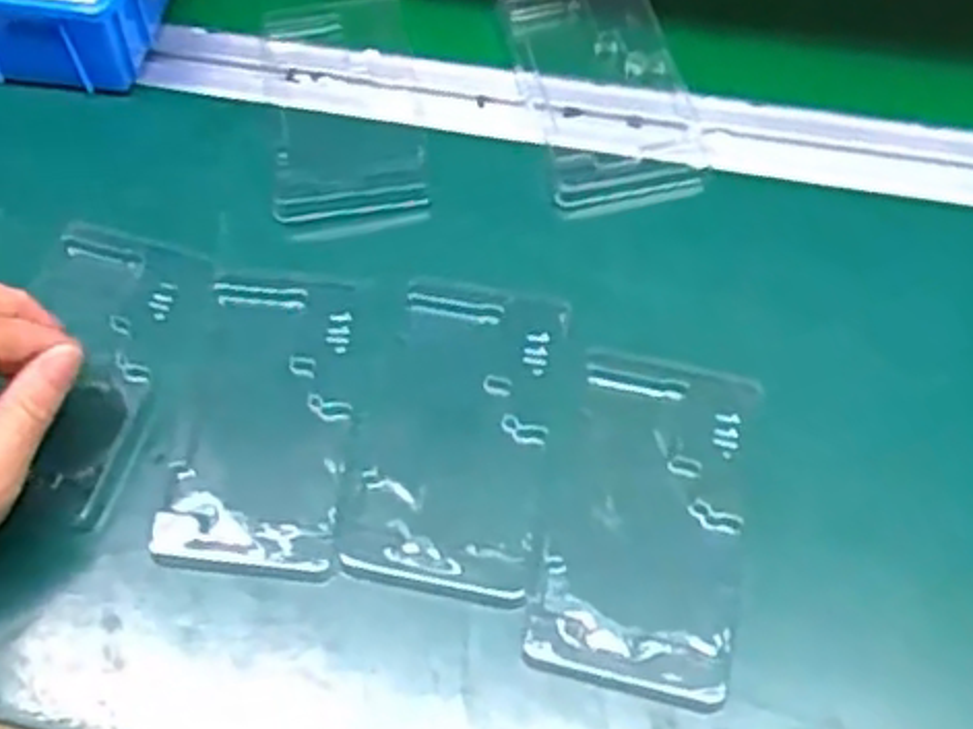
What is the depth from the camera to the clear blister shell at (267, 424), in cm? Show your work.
Edges: (273, 273), (240, 572)
Physical size across the line of sight ≈ 12.4 cm
Size in pixels = √((273 − 240)² + (572 − 273)²) = 301 px
Focal length ≈ 1160 px
Depth = focal length × physical size ÷ size in pixels = 1160 × 12.4 ÷ 301 = 47.8 cm
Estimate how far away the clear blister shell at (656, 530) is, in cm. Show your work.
Edges: (681, 363), (618, 689)
Physical size across the line of sight ≈ 12.8 cm
Size in pixels = √((681 − 618)² + (689 − 363)²) = 332 px
Depth = focal length × physical size ÷ size in pixels = 1160 × 12.8 ÷ 332 = 44.7 cm
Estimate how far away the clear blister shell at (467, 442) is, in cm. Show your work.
Edges: (476, 284), (422, 590)
Physical size across the line of sight ≈ 12.6 cm
Size in pixels = √((476 − 422)² + (590 − 284)²) = 311 px
Depth = focal length × physical size ÷ size in pixels = 1160 × 12.6 ÷ 311 = 47.0 cm
